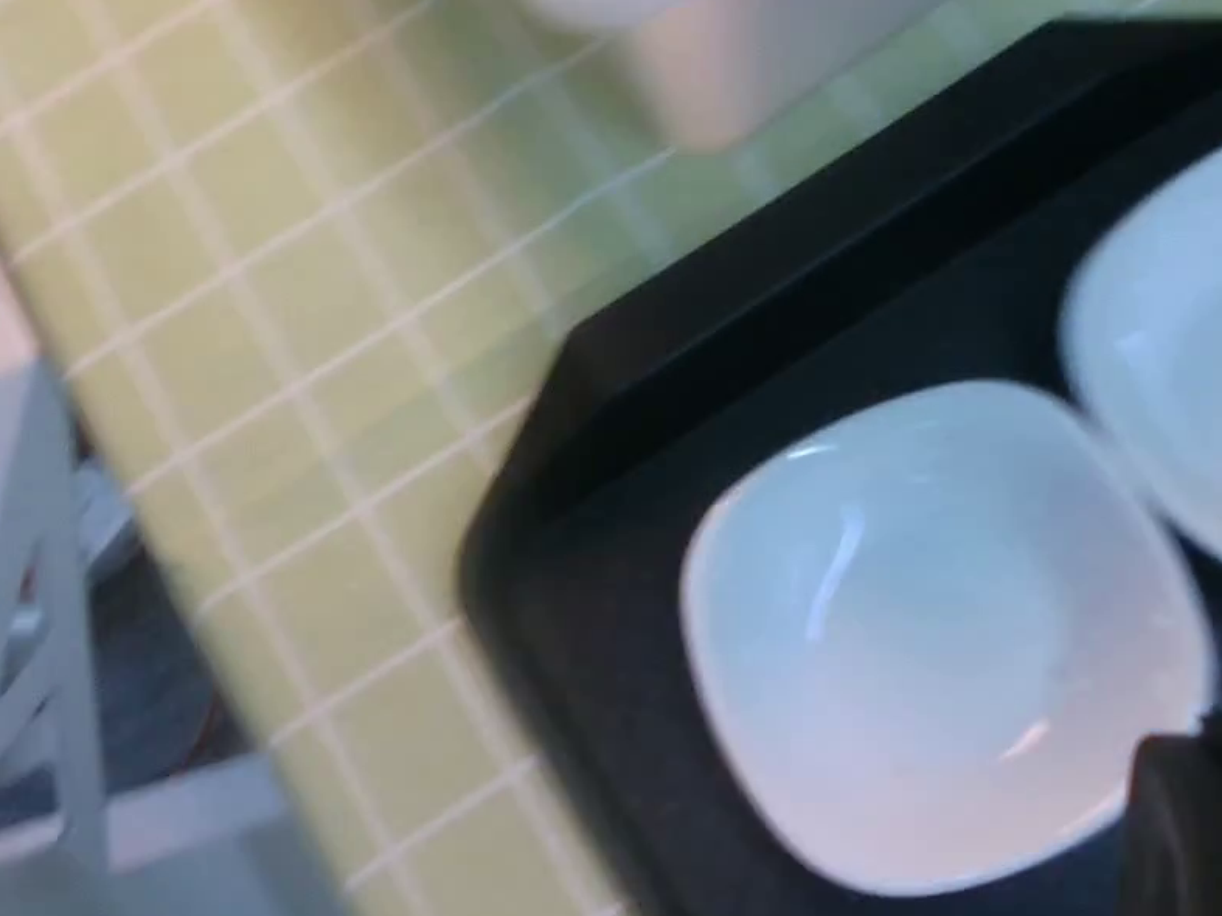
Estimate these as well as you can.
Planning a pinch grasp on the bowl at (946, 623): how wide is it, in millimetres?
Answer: 122 millimetres
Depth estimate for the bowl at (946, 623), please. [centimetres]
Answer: 37.1 centimetres
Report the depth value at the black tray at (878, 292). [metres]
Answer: 0.401 metres
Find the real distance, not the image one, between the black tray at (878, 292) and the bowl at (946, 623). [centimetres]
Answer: 9.7 centimetres
